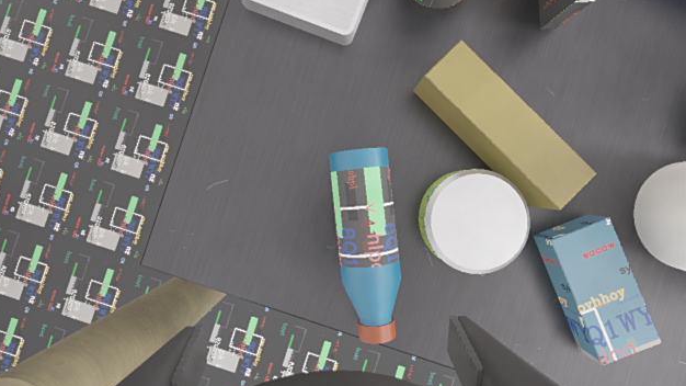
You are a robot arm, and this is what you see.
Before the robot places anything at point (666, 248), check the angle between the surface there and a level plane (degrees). 88
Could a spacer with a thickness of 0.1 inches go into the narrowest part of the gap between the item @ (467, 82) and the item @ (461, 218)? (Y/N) Y
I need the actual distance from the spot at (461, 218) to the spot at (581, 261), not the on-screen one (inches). 4.1
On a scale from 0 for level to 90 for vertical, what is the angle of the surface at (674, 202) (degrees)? 89
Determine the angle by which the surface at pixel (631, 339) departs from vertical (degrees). 90
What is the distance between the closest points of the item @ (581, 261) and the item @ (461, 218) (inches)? 0.7
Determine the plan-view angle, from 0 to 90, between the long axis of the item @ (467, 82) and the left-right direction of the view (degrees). 46
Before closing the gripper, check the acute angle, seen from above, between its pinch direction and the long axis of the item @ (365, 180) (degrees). 86
